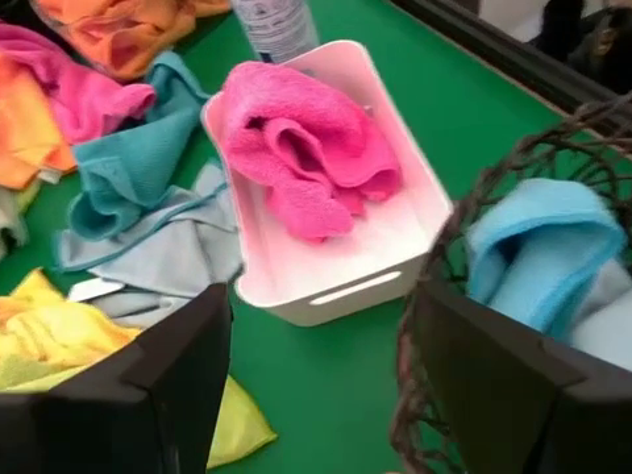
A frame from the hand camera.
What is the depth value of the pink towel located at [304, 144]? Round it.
32 centimetres
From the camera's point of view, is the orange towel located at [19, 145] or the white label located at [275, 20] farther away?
the orange towel
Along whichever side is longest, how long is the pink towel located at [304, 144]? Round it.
15 centimetres
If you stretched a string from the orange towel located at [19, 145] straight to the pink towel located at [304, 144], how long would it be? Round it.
37 centimetres
